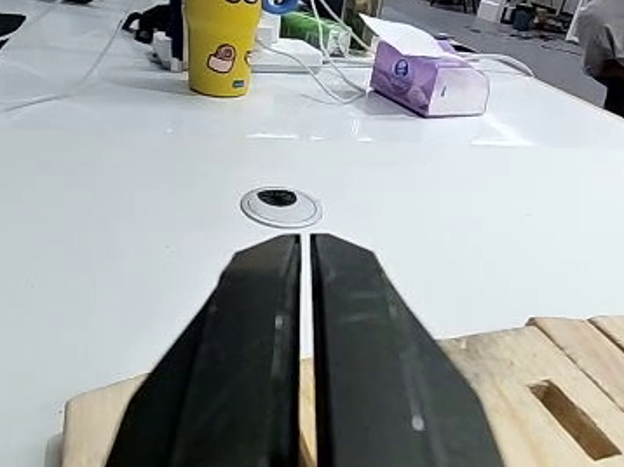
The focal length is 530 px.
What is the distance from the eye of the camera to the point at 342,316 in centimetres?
7.0

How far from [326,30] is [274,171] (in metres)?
0.426

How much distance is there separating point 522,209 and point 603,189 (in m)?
0.118

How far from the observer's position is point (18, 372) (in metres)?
0.216

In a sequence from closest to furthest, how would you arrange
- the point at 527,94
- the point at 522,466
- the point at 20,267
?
the point at 522,466 → the point at 20,267 → the point at 527,94

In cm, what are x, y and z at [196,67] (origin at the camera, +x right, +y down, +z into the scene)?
(-12.5, -18.0, 56.0)

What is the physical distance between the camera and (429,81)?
59.2 centimetres

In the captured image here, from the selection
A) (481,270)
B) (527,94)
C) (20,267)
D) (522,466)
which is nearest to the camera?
(522,466)

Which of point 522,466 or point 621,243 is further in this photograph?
point 621,243

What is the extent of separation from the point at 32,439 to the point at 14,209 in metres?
0.173

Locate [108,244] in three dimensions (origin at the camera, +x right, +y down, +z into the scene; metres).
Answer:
(-0.117, 0.006, 0.300)

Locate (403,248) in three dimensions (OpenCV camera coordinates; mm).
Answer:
(59, 10, 344)

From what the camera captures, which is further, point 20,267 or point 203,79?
point 203,79

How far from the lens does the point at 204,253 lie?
12.03 inches

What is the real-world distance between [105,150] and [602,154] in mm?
500

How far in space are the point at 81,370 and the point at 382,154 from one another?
335mm

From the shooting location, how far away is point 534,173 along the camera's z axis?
49.2 centimetres

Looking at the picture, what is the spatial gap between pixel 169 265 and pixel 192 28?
346 millimetres

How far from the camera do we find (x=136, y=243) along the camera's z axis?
0.305 m

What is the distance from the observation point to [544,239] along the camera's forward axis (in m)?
0.382

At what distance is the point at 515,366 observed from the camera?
0.226m

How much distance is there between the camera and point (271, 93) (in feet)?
2.003

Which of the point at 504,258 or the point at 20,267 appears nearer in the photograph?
the point at 20,267
